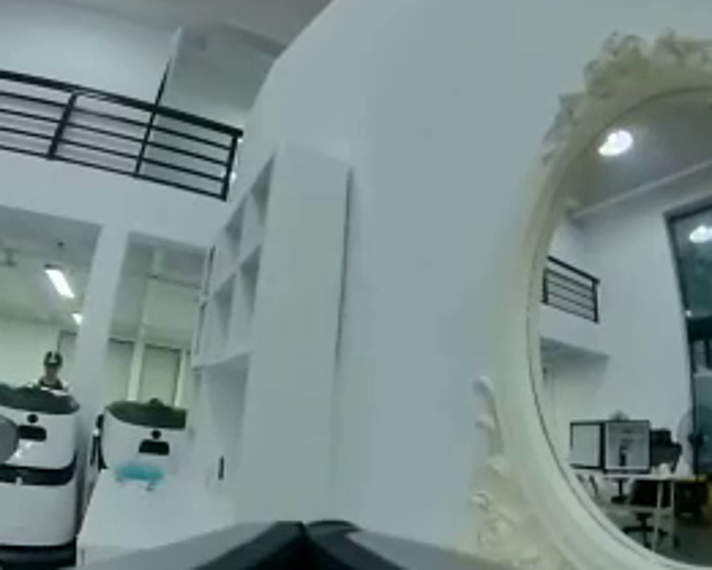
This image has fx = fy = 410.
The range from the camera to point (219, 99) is 415 cm.
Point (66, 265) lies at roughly 365 cm from the camera.
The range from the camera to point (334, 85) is 173 cm.
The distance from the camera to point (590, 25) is 62 cm.
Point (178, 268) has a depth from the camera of 373 cm.
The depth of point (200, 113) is 395 cm.
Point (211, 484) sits 137 cm from the camera.
